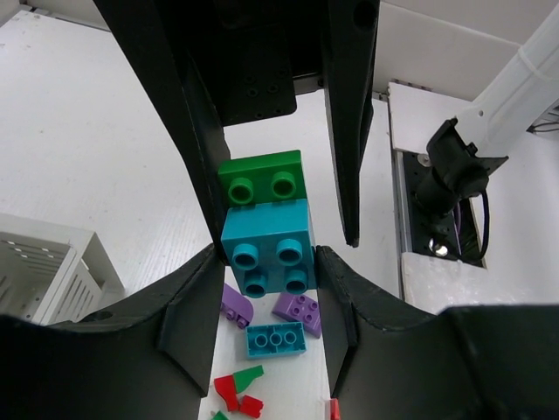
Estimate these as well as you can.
Comparing point (3, 293) and the teal brick seen at (266, 253), the smaller distance from the camera belongs to the teal brick seen at (266, 253).
The direct distance between point (3, 293) and the teal brick seen at (266, 253) works out to 13 in.
The depth of the green brick seen at (260, 178) is 5 in.
Point (215, 406) sits 13 in from the camera.
